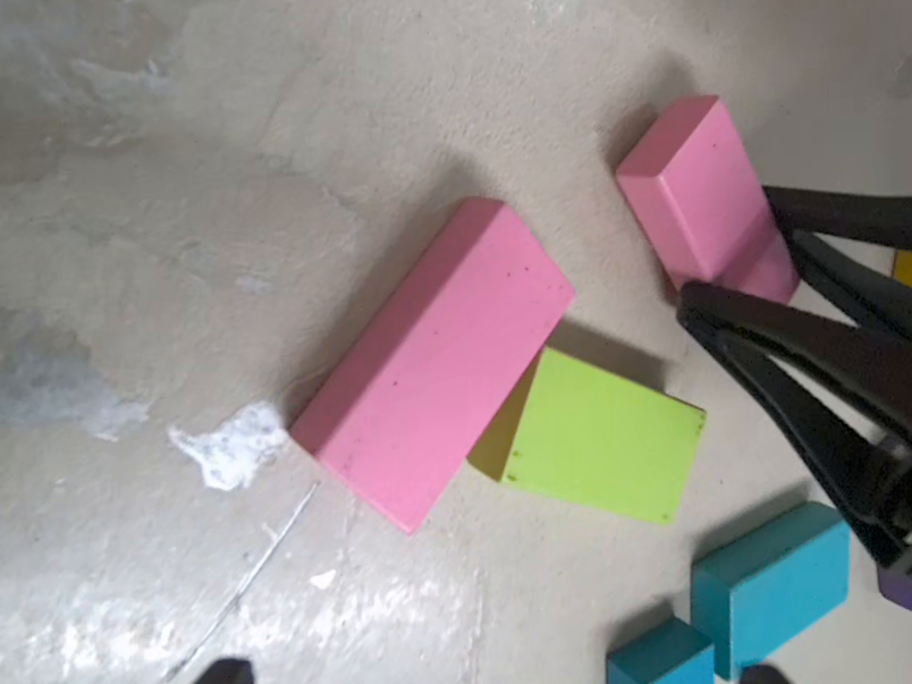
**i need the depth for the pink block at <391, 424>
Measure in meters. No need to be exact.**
The pink block at <391, 424> sits about 0.14 m away.

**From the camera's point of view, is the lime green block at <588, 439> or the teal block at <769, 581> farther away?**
I'd go with the teal block.

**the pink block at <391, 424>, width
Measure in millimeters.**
The pink block at <391, 424>: about 30 mm.

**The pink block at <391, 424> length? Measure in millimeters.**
Approximately 57 mm.

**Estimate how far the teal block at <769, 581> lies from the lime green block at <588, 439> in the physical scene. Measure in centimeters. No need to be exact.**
9 cm or so.

